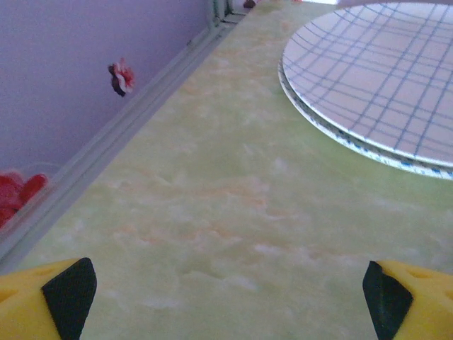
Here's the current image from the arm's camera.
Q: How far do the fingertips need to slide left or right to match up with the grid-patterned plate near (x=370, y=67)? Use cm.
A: 13.2 cm to the right.
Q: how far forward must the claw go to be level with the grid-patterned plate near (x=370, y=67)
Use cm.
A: 21.1 cm.
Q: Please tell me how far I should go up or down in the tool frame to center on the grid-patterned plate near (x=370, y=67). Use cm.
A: 2.9 cm up.
